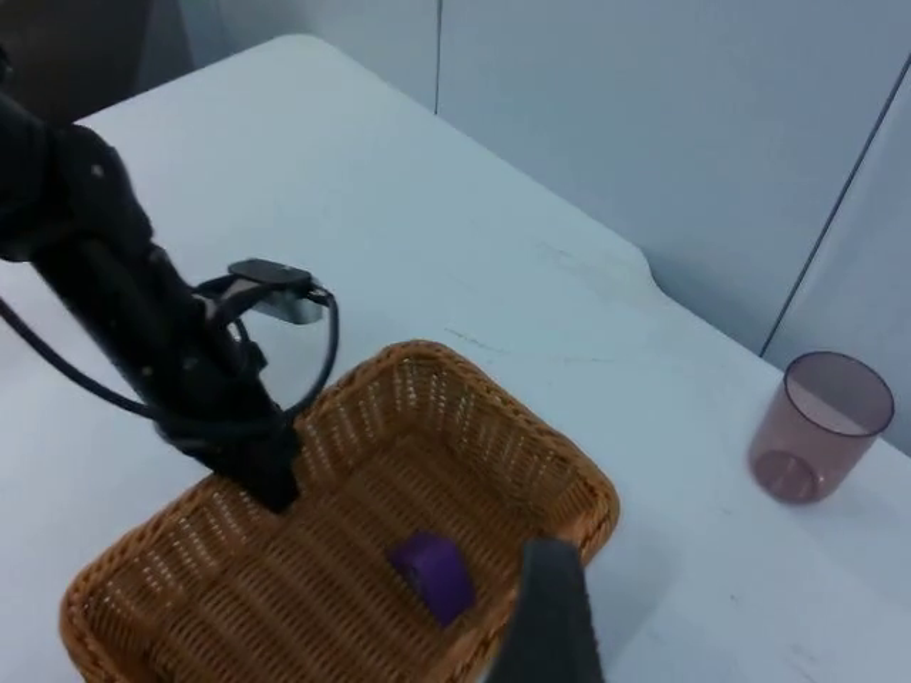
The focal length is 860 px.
Question: Counting pixel rows from the top of the image, which of the cup or the block at (434, 572) has the lower row index?
Answer: the cup

Question: If the image is cropped to the columns between its left edge and the block at (434, 572)'s center, is the cup's center inside the crop?
Answer: no

Question: For an observer opposite the camera and looking at it, does the block at (434, 572) appear to the left of the cup?
Answer: no

